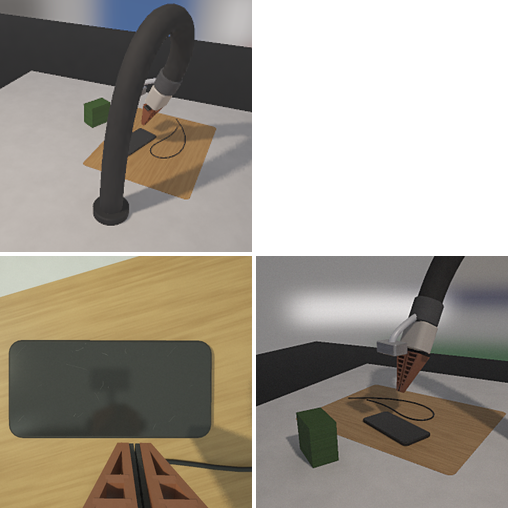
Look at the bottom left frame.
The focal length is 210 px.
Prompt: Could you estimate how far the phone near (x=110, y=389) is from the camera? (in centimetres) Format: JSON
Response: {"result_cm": 16.1}

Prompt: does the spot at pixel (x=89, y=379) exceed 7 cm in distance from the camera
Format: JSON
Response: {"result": true}

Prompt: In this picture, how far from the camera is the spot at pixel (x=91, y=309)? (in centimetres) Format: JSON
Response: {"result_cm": 16.7}

